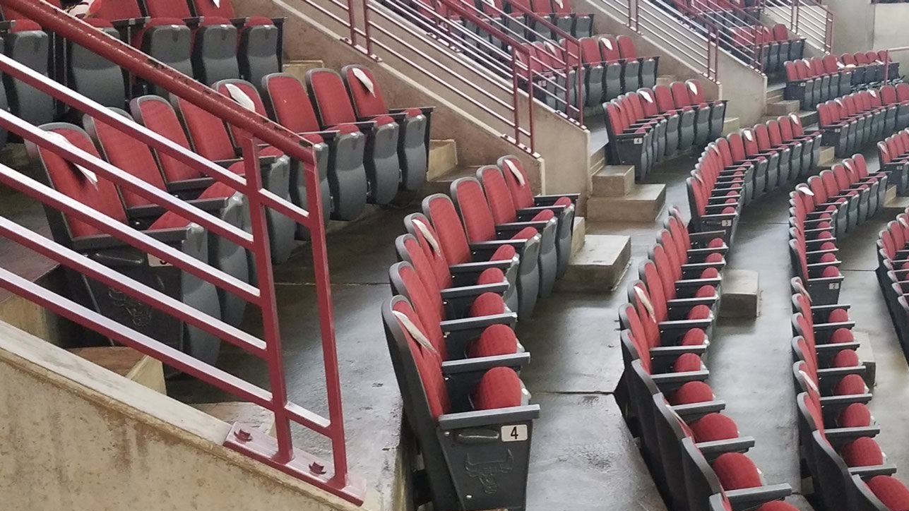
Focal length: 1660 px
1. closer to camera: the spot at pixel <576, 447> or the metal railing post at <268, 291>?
The closer one is the metal railing post at <268, 291>.
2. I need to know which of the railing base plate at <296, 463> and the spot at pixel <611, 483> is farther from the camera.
The spot at pixel <611, 483>, I'd say.
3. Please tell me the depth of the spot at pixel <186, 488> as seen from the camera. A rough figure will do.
Close to 3.6m.
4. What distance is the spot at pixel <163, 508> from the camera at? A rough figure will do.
The depth is 3.6m.
